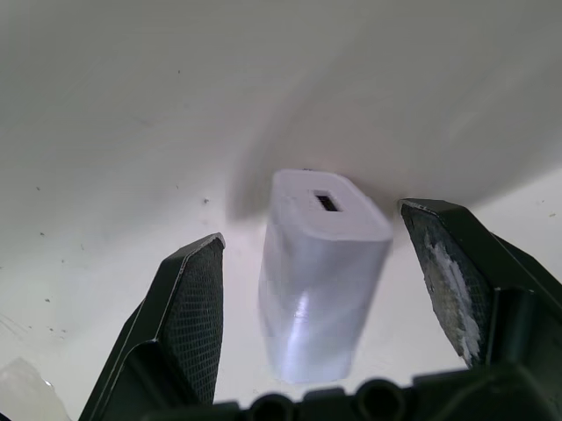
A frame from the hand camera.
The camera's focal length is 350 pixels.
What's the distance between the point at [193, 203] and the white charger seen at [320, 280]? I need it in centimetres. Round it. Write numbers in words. six centimetres
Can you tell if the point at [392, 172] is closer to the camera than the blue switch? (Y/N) not in view
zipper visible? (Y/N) N
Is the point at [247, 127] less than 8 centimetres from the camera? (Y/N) N
